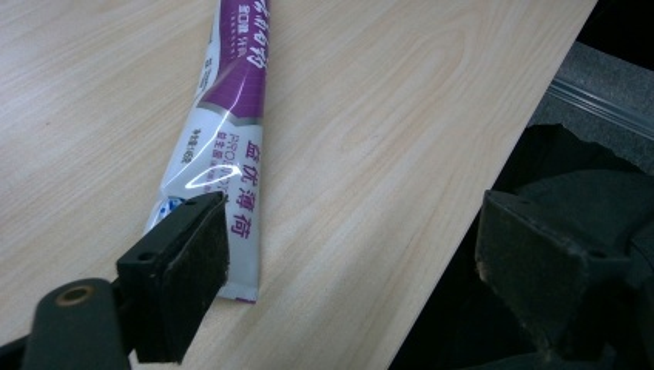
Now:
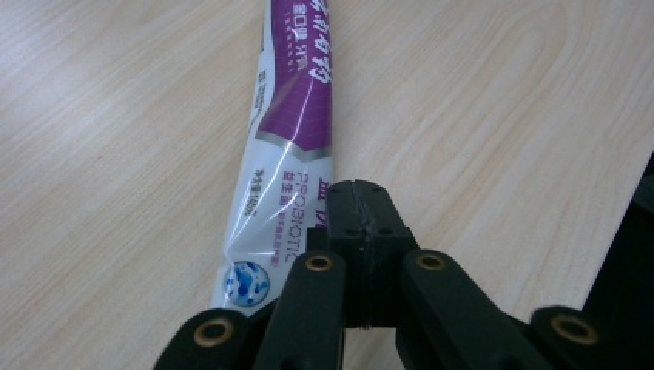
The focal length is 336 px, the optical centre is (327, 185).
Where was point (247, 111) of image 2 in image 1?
[193, 91]
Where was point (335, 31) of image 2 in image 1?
[278, 34]
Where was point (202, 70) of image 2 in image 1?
[155, 56]
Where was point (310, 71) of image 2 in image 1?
[248, 57]
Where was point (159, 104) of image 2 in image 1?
[112, 81]
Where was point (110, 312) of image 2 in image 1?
[48, 253]
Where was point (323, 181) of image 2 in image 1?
[251, 143]
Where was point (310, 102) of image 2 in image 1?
[247, 81]
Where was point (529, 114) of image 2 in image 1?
[429, 110]
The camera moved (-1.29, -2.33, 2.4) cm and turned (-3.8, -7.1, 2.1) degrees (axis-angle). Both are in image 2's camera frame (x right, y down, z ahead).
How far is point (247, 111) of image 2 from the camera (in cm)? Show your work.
Same point in image 1: (193, 91)
Lens distortion: small
Without the rotation = (193, 91) rotated by (3.8, 7.1, -2.1) degrees = (233, 75)
Parallax in y = 75 - 111 = -36 px
Pixels from centre = 75 - 185 = -110 px
Depth = (focal length × move down - pixels from centre × move ahead) / parallax = (336 × (-2.33) - (-110) × 2.4) / (-36) = (-782.88 - (-264)) / (-36) = -518.88 / (-36) = 14.4 cm
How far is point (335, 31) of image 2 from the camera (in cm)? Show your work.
Same point in image 1: (278, 34)
Lens distortion: small
Without the rotation = (278, 34) rotated by (3.8, 7.1, -2.1) degrees = (313, 9)
Parallax in x = 313 - 335 = -22 px
Pixels from centre = 313 - 327 = -14 px
Depth = (focal length × move right - pixels from centre × move ahead) / parallax = (336 × (-1.29) - (-14) × 2.4) / (-22) = (-433.44 - (-33.6)) / (-22) = -399.84 / (-22) = 18.2 cm
